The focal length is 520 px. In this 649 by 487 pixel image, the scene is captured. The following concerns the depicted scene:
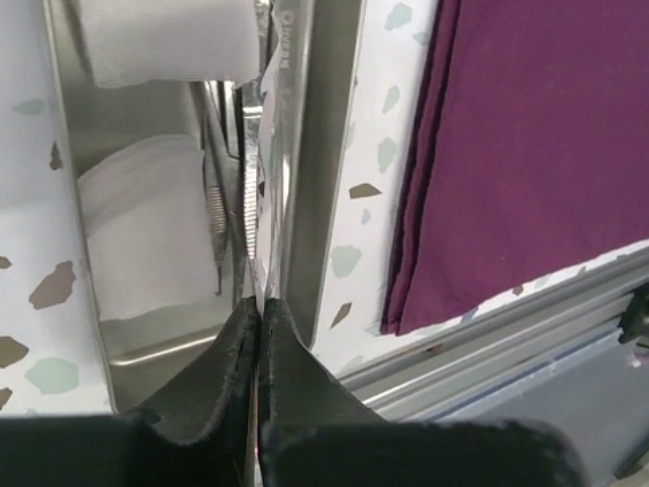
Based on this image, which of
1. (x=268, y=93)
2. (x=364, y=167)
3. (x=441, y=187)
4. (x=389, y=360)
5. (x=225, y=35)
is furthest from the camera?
(x=389, y=360)

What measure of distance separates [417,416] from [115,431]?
39.6 cm

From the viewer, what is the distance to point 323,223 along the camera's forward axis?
0.653ft

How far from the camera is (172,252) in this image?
0.188m

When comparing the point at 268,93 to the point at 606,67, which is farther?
the point at 606,67

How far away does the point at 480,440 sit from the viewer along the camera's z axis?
0.113ft

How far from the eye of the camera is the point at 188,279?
0.199m

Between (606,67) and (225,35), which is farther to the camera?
(606,67)

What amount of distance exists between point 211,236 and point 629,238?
33.7 cm

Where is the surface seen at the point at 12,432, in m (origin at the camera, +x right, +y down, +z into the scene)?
(-0.020, 0.012, 0.033)

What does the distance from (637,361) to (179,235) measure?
581mm

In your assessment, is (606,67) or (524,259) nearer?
(606,67)

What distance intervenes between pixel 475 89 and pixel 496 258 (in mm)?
123

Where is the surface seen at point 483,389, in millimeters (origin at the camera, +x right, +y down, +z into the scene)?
(128, 118, 436)

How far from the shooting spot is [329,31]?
168 millimetres

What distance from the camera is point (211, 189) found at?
193 millimetres

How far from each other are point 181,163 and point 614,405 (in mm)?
671

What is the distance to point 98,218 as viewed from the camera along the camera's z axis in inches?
6.15

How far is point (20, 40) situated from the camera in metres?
0.135

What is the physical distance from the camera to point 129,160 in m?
0.162

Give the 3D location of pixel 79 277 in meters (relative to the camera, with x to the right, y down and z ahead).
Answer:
(-0.090, 0.012, 0.187)

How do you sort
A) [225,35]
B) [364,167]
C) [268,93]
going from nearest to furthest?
1. [225,35]
2. [268,93]
3. [364,167]

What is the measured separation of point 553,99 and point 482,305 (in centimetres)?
14.7
